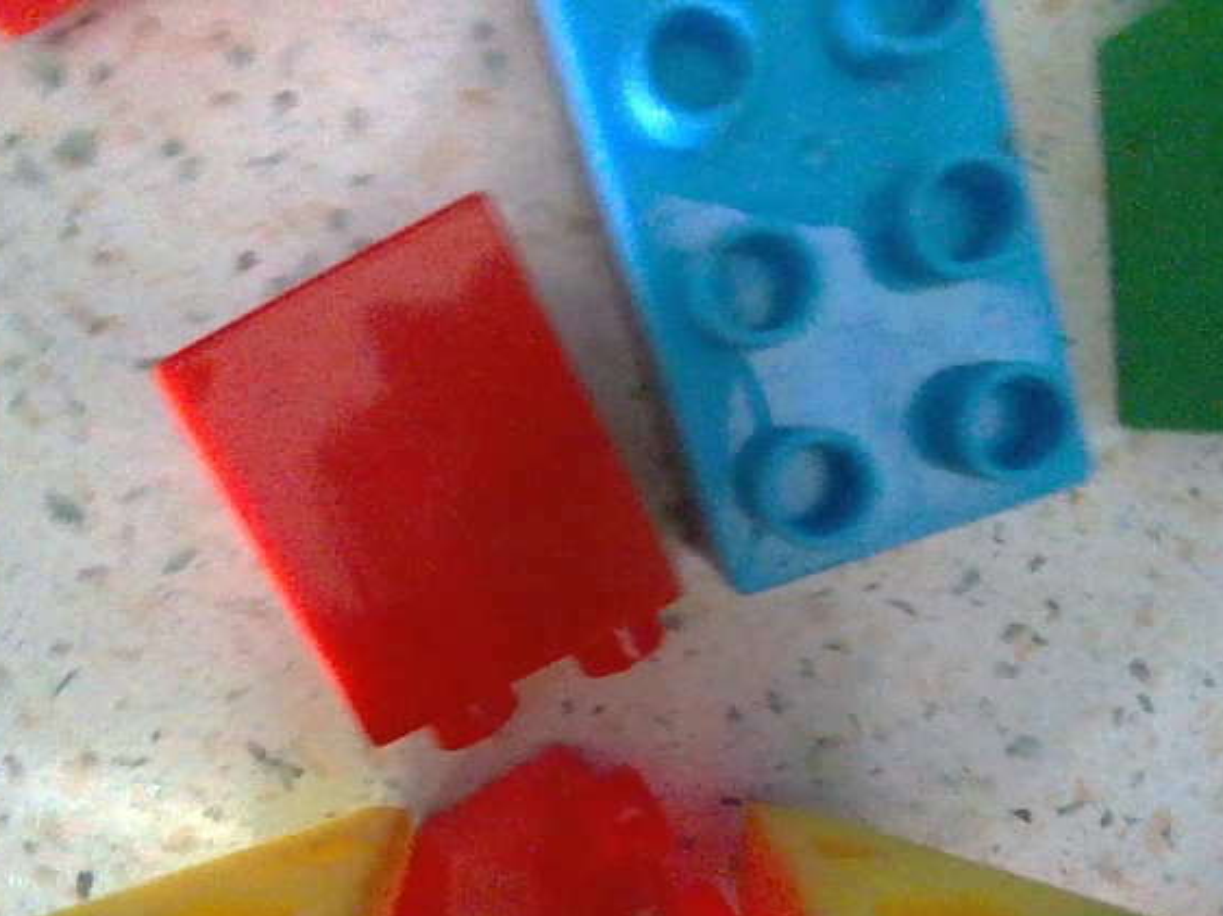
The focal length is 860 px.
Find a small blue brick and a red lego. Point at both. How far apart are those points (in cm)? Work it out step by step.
Small blue brick: at (810, 183), depth ≈ 6.4 cm
Red lego: at (394, 423), depth ≈ 7.1 cm
Difference across the image ≈ 3.7 cm
Depth difference = 7.1 - 6.4 = 0.7 cm
Straight-line distance = sqrt(difference across the image^2 + depth difference^2) = sqrt(3.7^2 + 0.7^2) = 3.8 cm
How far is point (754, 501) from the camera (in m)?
0.067
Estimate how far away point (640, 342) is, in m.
0.076
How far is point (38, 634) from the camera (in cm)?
8.9
